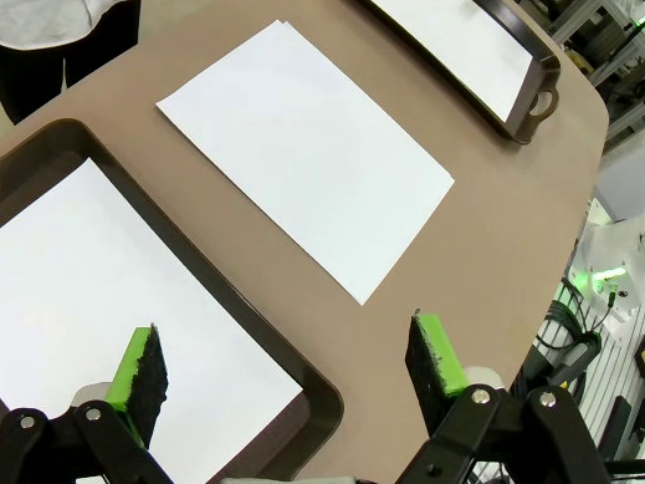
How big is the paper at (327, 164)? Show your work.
Actual span ≈ 30.0 cm
Endpoints: (219, 61), (410, 243)
Span in the image = √((410 − 219)² + (243 − 61)²) = 264 px
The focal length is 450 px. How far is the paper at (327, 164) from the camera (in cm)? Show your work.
Depth = focal length × actual span ÷ span in the image = 450 × 30.0 ÷ 264 = 51.1 cm
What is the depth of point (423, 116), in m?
0.558
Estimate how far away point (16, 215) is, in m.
0.381
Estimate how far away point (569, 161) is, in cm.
61.7
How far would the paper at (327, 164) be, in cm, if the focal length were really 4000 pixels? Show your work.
Depth = focal length × actual span ÷ span in the image = 4000 × 30.0 ÷ 264 = 454.5 cm
